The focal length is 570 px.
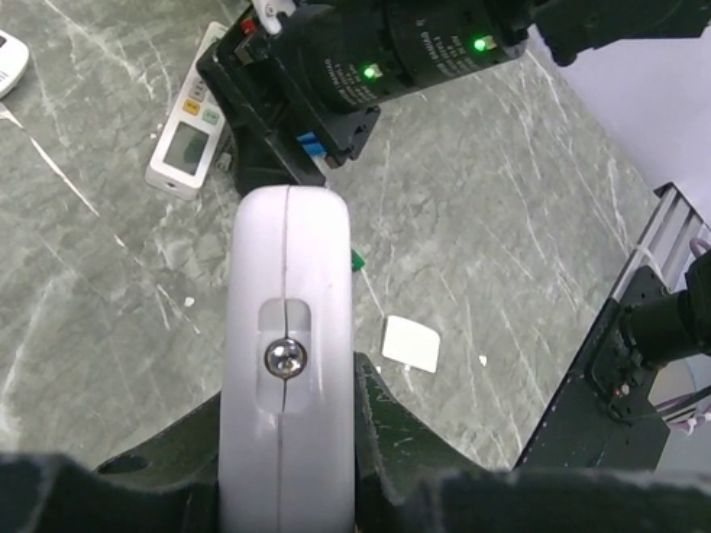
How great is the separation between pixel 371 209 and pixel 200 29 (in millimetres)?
195

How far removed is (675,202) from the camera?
76.2cm

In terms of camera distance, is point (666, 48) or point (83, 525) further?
point (666, 48)

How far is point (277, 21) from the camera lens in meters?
0.297

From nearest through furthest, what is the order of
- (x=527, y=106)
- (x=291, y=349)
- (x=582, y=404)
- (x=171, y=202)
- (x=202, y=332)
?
1. (x=291, y=349)
2. (x=202, y=332)
3. (x=171, y=202)
4. (x=582, y=404)
5. (x=527, y=106)

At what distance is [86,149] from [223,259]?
0.111 metres

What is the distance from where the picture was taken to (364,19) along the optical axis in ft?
0.919

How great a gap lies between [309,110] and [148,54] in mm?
176

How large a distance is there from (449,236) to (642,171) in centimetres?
42.0

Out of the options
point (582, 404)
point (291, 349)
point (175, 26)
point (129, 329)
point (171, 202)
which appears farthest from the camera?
point (582, 404)

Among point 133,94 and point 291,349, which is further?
point 133,94

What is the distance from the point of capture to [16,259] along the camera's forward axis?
0.312m

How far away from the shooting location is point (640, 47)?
70.2 cm

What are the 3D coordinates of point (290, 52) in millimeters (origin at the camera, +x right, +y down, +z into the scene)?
(-34, -112, 302)

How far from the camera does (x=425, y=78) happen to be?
285mm

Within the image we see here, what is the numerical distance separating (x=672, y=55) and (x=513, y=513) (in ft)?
2.619

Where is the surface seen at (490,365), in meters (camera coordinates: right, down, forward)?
(0.112, 0.083, 0.470)

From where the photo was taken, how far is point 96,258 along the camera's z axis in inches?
13.23

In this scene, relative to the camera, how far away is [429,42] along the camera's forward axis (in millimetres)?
267

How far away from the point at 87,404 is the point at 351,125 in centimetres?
21.7

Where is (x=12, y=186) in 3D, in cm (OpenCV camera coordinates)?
(-20.2, -4.7, 32.8)

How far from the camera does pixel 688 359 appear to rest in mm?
623

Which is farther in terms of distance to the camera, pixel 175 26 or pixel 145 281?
pixel 175 26
